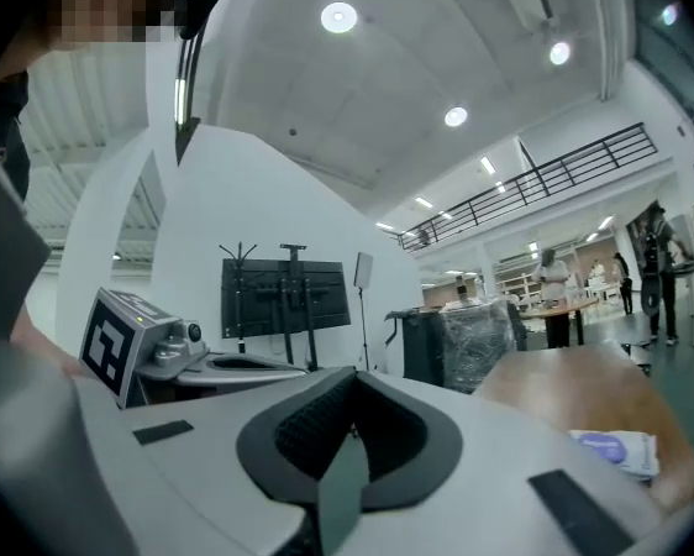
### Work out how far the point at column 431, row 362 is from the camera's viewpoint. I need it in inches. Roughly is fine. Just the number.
71

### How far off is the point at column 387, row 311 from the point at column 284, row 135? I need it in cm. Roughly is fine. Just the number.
481

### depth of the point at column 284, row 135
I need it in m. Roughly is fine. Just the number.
3.93

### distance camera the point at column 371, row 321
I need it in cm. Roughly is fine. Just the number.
230

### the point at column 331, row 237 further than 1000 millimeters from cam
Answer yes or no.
yes

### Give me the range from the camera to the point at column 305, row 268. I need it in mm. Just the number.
1770

